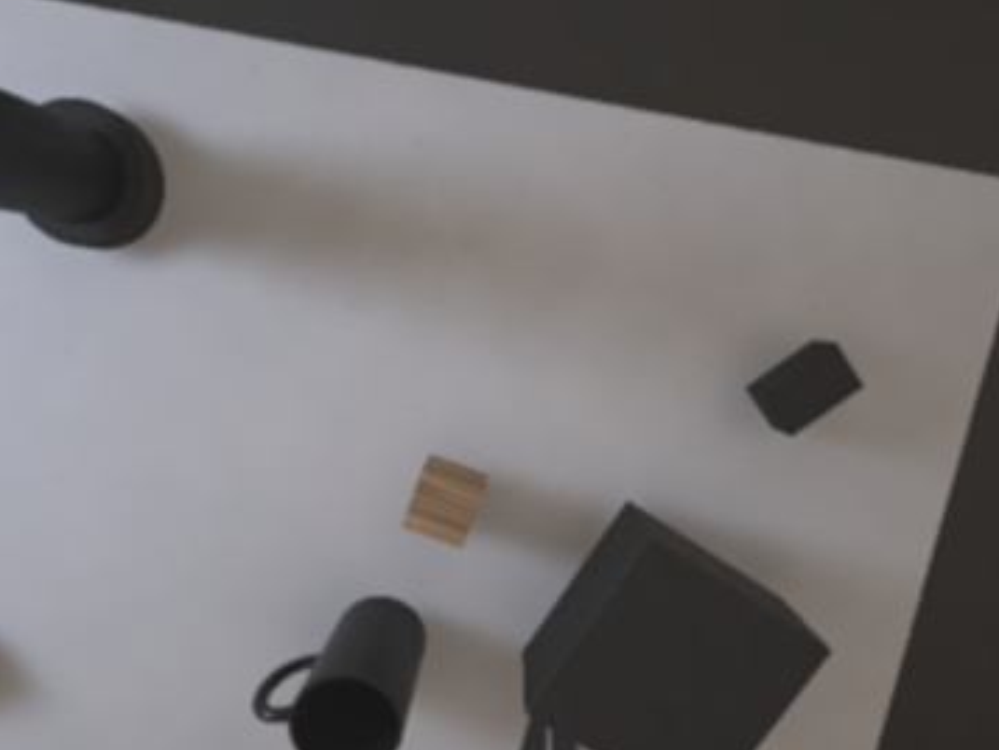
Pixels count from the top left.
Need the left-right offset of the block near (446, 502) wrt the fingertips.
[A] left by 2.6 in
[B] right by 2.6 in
[A] left by 2.6 in

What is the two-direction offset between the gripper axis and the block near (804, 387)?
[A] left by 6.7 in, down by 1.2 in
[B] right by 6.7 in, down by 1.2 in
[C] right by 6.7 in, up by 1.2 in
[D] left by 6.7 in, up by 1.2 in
[C] right by 6.7 in, up by 1.2 in

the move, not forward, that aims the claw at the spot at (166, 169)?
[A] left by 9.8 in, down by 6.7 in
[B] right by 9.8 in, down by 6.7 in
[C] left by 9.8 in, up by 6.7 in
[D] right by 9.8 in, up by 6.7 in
[C] left by 9.8 in, up by 6.7 in

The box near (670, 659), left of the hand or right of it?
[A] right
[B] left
[A] right

